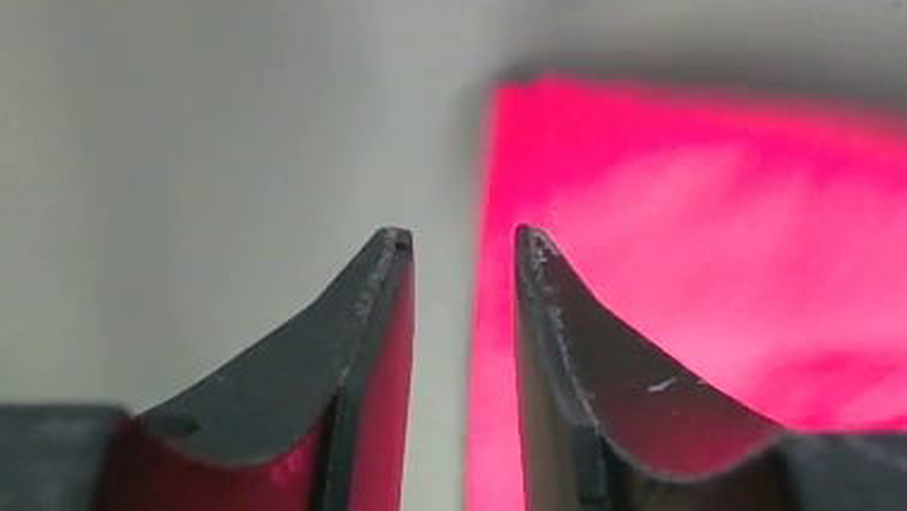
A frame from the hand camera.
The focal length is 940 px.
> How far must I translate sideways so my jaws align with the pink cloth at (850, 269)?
Right: 8.7 cm
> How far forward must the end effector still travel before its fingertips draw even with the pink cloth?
Approximately 3.0 cm
